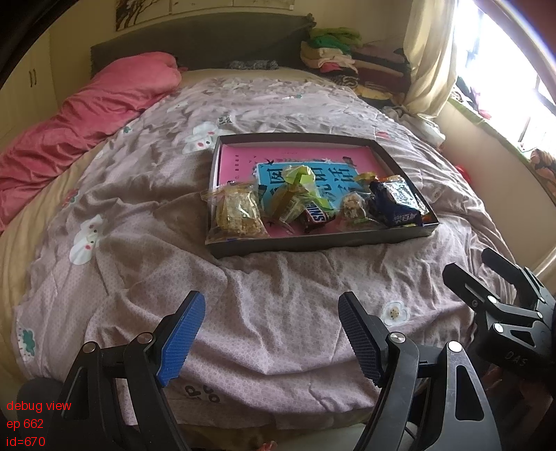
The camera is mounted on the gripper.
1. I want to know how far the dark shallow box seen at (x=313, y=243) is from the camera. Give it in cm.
21.5 centimeters
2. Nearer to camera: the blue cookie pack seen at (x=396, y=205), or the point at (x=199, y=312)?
The point at (x=199, y=312)
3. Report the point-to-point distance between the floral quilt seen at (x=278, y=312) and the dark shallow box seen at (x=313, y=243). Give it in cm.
7.7 centimeters
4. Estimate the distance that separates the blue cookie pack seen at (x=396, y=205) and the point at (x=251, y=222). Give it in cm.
16.2 centimeters
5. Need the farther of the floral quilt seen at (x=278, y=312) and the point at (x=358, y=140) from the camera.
The point at (x=358, y=140)
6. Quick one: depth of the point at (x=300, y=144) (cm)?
36.1 centimeters
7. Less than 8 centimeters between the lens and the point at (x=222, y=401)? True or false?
False
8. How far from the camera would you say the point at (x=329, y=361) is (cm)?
16.0 centimeters
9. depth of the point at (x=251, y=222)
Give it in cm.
20.2 centimeters
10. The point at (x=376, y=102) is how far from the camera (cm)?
134.9 centimeters
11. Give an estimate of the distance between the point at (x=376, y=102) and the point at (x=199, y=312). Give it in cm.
190.9 centimeters
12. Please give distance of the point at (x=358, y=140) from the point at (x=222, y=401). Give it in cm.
45.1 centimeters
